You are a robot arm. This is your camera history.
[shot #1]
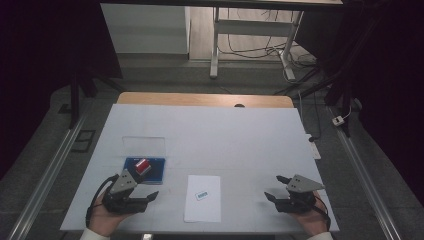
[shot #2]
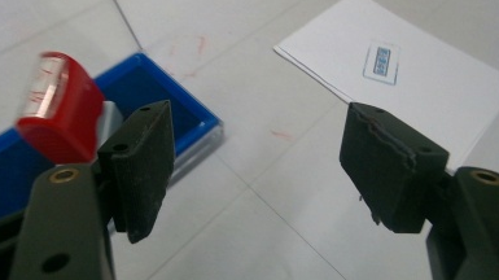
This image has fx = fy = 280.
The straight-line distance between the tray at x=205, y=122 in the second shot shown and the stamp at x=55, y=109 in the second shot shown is 7.7 cm.
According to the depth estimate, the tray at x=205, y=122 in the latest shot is 17.1 cm from the camera.
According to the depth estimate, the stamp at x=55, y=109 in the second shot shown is 12.3 cm from the camera.
